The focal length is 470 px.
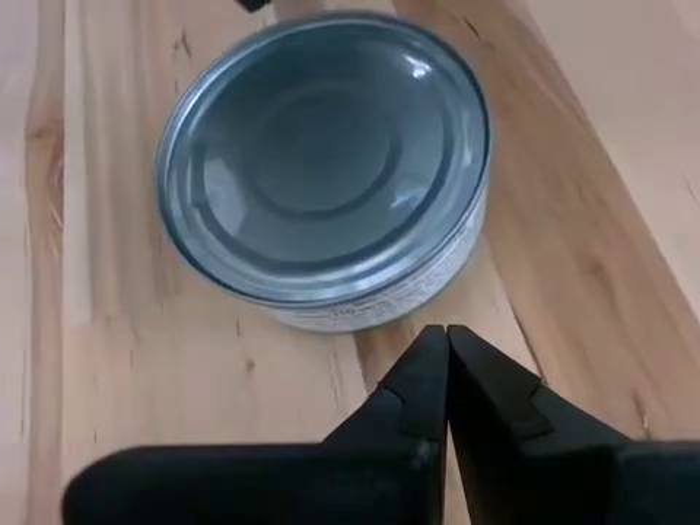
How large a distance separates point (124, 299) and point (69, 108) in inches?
3.50

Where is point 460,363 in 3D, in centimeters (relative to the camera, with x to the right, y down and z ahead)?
(2.0, 1.8, 8.3)

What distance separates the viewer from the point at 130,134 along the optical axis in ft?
0.60

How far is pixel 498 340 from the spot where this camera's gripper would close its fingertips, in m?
0.02

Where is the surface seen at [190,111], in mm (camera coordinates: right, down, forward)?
(-41, -40, 130)

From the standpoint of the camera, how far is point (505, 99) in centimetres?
15.0

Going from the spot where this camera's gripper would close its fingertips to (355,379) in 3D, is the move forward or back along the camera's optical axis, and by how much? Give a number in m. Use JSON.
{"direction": "forward", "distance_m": 0.021}

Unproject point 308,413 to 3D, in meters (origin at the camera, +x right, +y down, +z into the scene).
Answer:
(-0.011, 0.040, 0.128)

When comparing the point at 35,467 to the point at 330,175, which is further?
the point at 35,467

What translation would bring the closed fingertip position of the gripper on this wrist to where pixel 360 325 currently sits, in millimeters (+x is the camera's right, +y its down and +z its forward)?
(-21, -2, 22)

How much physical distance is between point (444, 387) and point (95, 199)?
0.490 feet

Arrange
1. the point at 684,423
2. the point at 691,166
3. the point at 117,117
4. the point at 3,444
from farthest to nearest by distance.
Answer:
the point at 117,117 > the point at 3,444 > the point at 691,166 > the point at 684,423

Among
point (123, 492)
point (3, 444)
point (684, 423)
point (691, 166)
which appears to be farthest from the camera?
point (3, 444)

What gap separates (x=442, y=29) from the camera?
166mm

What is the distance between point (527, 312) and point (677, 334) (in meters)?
0.04

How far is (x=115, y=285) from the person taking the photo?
15.8cm

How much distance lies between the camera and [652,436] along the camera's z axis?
0.10 meters

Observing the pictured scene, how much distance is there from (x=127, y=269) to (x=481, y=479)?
0.13 m

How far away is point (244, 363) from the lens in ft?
0.45

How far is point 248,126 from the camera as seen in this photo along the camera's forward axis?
12.9 centimetres

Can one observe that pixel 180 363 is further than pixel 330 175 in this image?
Yes

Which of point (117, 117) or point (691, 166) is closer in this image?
point (691, 166)

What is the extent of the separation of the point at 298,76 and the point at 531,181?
0.07 m

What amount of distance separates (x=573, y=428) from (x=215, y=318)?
0.11 metres

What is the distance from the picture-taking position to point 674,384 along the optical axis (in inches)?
4.25

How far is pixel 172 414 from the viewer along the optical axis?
13.7cm

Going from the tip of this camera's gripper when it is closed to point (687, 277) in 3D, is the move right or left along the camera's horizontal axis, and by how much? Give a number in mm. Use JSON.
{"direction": "right", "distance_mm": 66}
